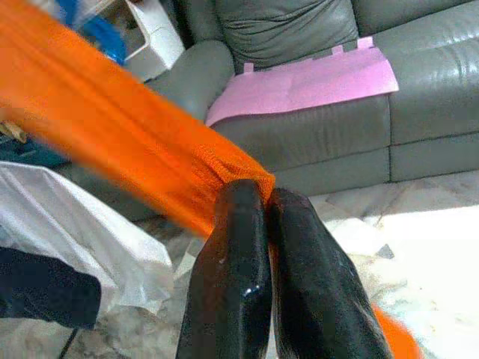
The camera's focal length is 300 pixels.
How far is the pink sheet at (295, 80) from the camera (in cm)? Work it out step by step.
True size ≈ 50.2 cm
Opposite edges: (219, 96), (388, 62)
Size in the image = √((388 - 219)² + (96 - 62)²) = 172 px
Depth = focal length × true size / size in the image = 300 × 50.2 / 172 = 87.6 cm
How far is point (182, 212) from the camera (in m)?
0.11
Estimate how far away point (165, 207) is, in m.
0.11
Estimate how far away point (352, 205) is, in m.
1.03
